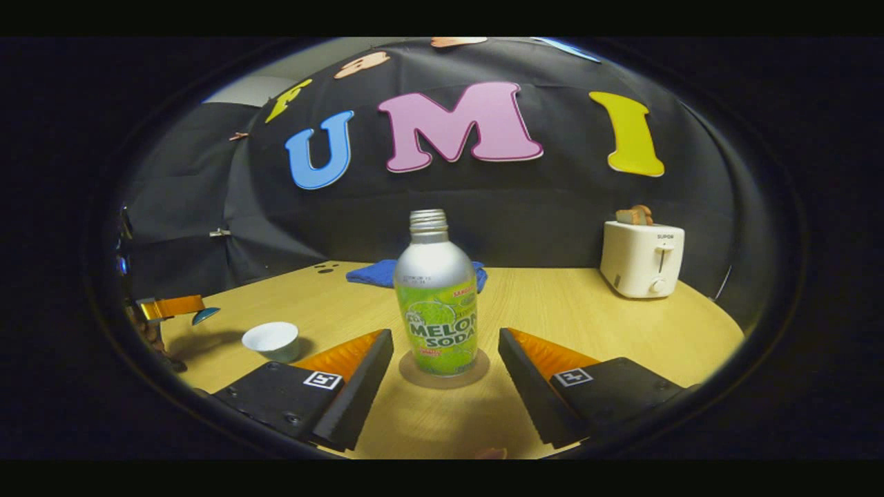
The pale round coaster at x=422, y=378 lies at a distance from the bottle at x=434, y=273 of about 5.1 in.
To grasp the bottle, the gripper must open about 2.3 in.
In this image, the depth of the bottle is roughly 5.5 in.
